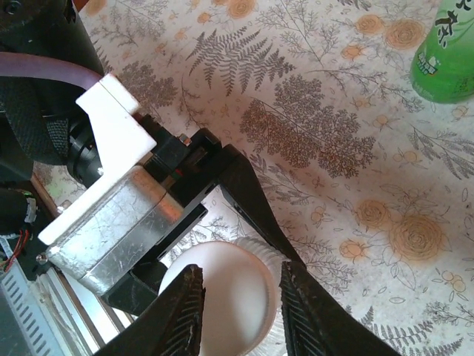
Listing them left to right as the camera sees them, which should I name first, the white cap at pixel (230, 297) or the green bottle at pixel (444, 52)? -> The white cap.
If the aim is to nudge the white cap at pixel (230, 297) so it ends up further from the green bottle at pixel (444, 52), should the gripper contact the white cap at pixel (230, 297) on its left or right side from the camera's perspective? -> Right.
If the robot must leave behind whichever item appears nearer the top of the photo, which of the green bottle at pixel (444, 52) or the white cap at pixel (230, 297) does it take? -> The white cap.
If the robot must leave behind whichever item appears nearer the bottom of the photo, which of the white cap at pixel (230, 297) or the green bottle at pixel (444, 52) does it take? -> The green bottle.
